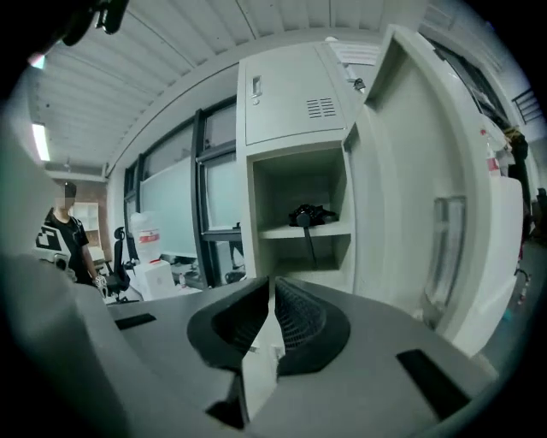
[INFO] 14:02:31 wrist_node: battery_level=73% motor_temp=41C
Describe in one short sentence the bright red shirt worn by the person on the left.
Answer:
The person on the left is wearing a black shirt, not a bright red one.
What is the depth value of the spot at pixel [266, 174] in cm? Roughly is fine.
Answer:
55 centimetres
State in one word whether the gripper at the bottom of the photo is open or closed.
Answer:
Closed
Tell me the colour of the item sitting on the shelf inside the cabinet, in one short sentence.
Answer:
The item on the cabinet shelf is black.
Kindly provide the distance between the spot at pixel [313, 213] and the spot at pixel [172, 145]. Report lengths in cm. Roughly is fine.
Answer:
219 centimetres
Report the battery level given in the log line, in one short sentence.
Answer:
The battery level is 73%.
